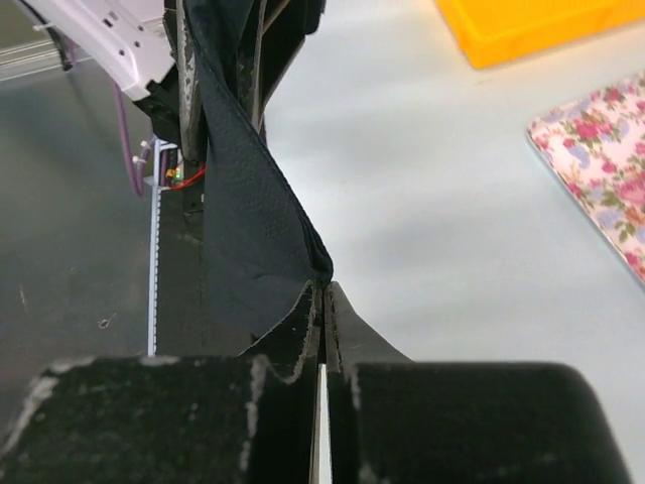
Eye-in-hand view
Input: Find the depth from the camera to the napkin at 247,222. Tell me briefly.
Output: Looks like 156 mm.
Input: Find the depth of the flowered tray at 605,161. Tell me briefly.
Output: Looks like 470 mm.
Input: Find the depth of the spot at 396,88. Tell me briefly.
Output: Looks like 563 mm.
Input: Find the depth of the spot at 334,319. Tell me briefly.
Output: Looks like 104 mm.
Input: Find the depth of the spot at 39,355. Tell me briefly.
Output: Looks like 485 mm.
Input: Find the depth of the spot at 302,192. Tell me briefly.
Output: Looks like 522 mm.
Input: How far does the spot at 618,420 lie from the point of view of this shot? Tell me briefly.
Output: Roughly 373 mm from the viewpoint.
